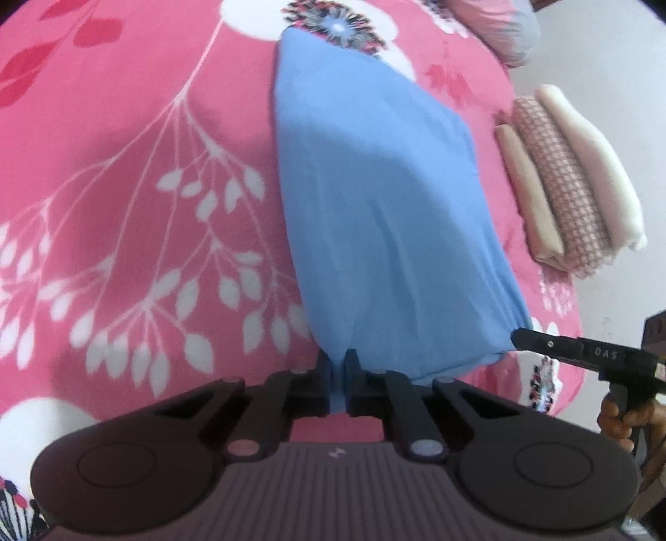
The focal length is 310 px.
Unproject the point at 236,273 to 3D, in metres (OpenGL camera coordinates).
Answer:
(-0.054, 0.003, -0.163)

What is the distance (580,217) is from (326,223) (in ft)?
1.273

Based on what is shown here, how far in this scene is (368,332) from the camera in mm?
178

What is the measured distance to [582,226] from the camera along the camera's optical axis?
1.085 feet

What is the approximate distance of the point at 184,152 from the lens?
0.516 feet

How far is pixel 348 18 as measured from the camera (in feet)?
0.904

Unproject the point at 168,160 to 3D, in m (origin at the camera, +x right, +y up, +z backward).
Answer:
(-0.098, 0.069, -0.151)

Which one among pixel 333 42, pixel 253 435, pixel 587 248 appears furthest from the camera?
pixel 587 248

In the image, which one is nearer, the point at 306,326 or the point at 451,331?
the point at 306,326

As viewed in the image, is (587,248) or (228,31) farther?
(587,248)

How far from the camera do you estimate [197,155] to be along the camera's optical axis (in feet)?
0.530

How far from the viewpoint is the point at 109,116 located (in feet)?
0.433

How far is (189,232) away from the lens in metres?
0.152

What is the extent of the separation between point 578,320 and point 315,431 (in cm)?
63.8

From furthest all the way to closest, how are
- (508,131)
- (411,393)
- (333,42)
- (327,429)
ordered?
(508,131)
(333,42)
(327,429)
(411,393)

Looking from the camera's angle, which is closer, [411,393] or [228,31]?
[411,393]

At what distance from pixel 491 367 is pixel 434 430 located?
264 mm

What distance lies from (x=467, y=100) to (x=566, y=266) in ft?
1.001

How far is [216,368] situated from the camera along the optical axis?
0.147 metres

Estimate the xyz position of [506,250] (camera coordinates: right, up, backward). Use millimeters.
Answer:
(217, 35, -346)

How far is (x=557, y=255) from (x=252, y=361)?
1.447ft

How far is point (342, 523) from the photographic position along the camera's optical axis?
38mm

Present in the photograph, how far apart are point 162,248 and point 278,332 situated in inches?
3.12
